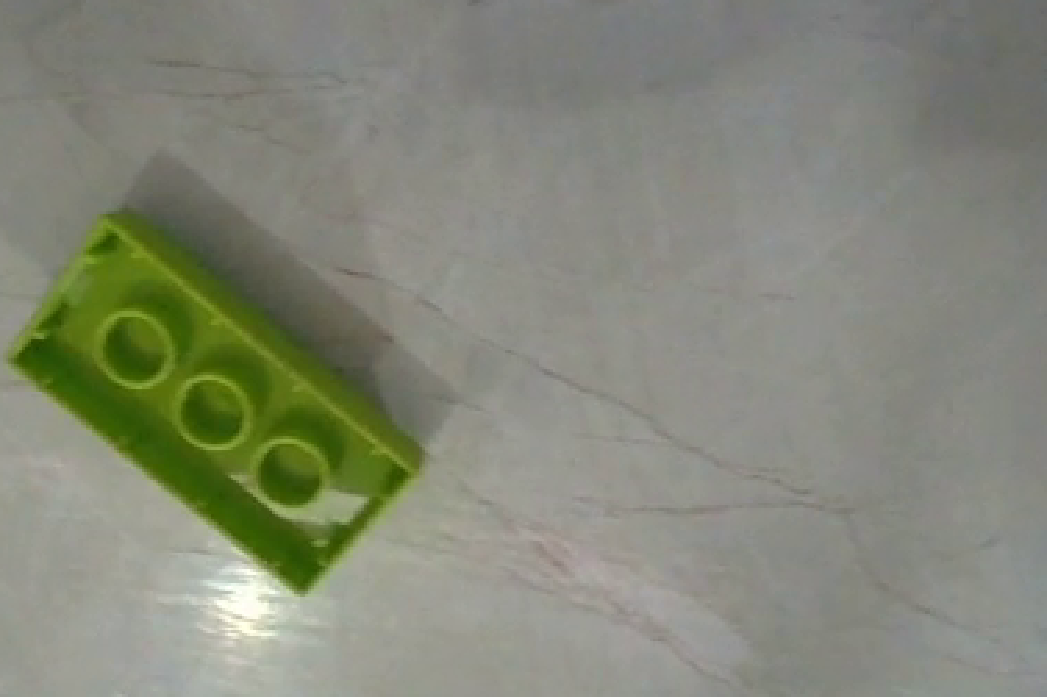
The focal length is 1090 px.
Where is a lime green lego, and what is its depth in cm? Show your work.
Location: (170, 367)
Opposite edges: (61, 278), (369, 524)
Size in pixels = √((369 − 61)² + (524 − 278)²) = 394 px
Physical size ≈ 6.4 cm
Depth = focal length × physical size / size in pixels = 1090 × 6.4 / 394 = 17.7 cm
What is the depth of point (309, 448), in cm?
17.6
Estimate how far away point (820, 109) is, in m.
0.159
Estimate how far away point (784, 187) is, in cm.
16.3
